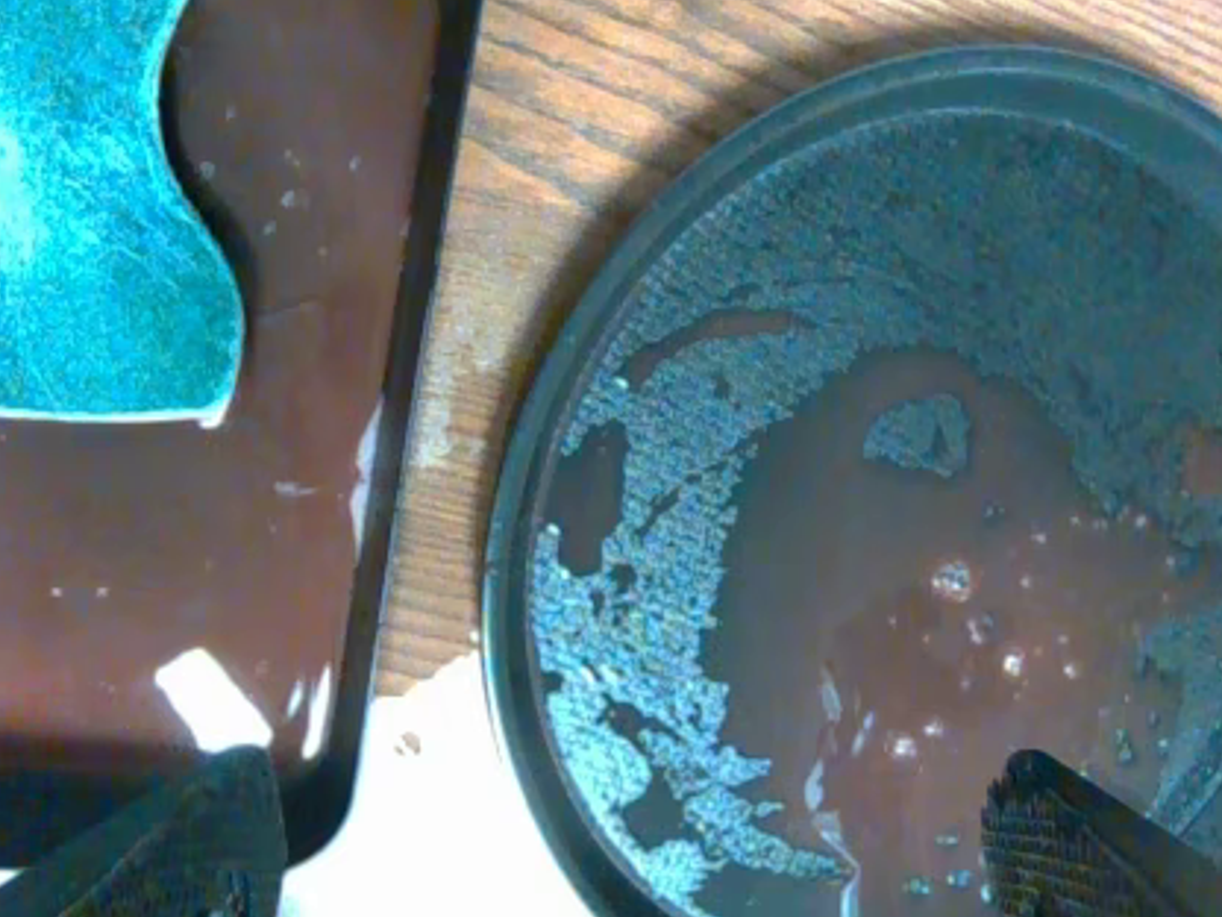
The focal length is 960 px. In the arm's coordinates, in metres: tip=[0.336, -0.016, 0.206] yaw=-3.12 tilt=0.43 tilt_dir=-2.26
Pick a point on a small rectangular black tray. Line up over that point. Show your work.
Small rectangular black tray: pixel (42, 606)
Going straight down, the gripper lands at: (438, 476)
Gap right in the image ≈ -0.114 m
Gap up in the image ≈ -0.035 m
Image right, in the arm's axes = (cos(yaw), sin(yaw)) = (cos(-3.12), sin(-3.12)) = (-1.000, -0.022)
Image up, in the arm's axes = (-sin(yaw), cos(yaw)) = (0.022, -1.000)
Move = gap right * image right + gap up * image up = -0.114 * (-1.000, -0.022) + (-0.035) * (0.022, -1.000) = (0.113, 0.038) m
Goal = tip + move = (0.336, -0.016) + (0.113, 0.038) = (0.449, 0.022) m
Distance to move = sqrt(0.113^2 + 0.038^2) = 0.119 m
Lined up before the move (within 0.02 m)? 0.119 >= 0.02, so no
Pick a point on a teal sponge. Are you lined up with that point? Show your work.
Teal sponge: pixel (71, 180)
Going straight down, the gripper lands at: (438, 476)
Gap right in the image ≈ -0.091 m
Gap up in the image ≈ 0.082 m
Image right, in the arm's axes = (cos(yaw), sin(yaw)) = (cos(-3.12), sin(-3.12)) = (-1.000, -0.022)
Image up, in the arm's axes = (-sin(yaw), cos(yaw)) = (0.022, -1.000)
Move = gap right * image right + gap up * image up = -0.091 * (-1.000, -0.022) + 0.082 * (0.022, -1.000) = (0.093, -0.080) m
Goal = tip + move = (0.336, -0.016) + (0.093, -0.080) = (0.429, -0.096) m
Distance to move = sqrt(0.093^2 + (-0.080)^2) = 0.123 m
Lined up (within 0.02 m)? 0.123 >= 0.02, so no
